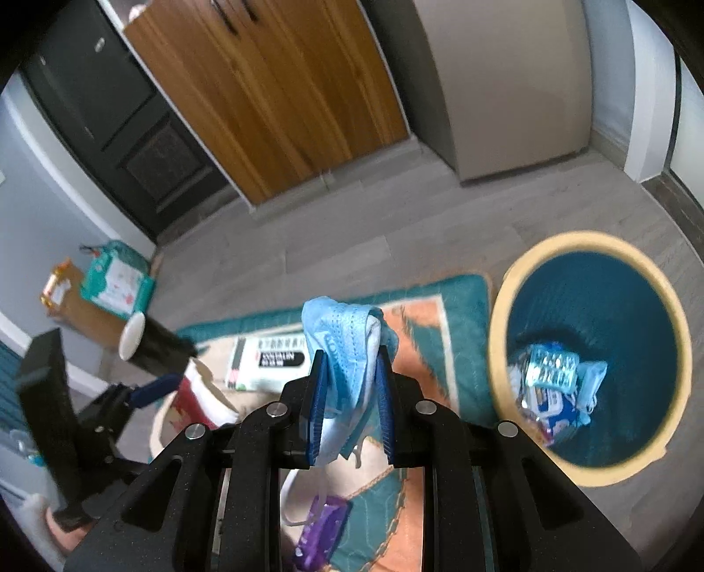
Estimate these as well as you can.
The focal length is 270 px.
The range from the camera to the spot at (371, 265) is 659 mm.
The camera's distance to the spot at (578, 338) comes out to 319 mm.
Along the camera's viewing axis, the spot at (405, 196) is 752 mm out.
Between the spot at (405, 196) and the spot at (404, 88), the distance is 376 mm.
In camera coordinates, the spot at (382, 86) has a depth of 625 mm.
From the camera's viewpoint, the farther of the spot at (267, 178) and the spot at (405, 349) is the spot at (267, 178).
